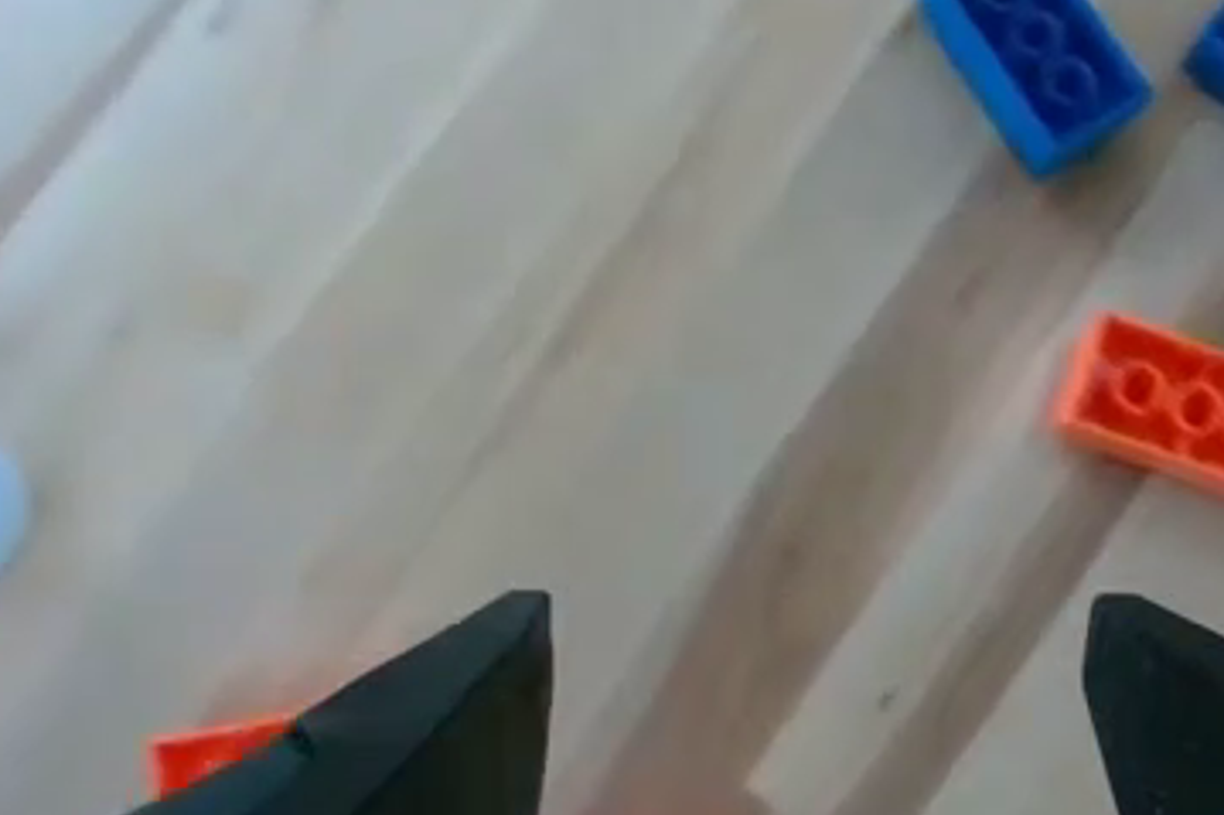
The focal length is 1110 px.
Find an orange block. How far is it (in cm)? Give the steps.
Location: (1167, 400)
Opposite edges: (1173, 472), (1217, 350)
Size in pixels = √((1217 - 1173)² + (472 - 350)²) = 130 px
Real size ≈ 3.4 cm
Depth = focal length × real size / size in pixels = 1110 × 3.4 / 130 = 29.0 cm
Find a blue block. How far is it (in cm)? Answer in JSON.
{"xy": [1041, 56], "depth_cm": 29.8}
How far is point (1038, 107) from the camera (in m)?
0.300
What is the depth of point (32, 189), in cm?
31.8
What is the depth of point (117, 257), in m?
0.315
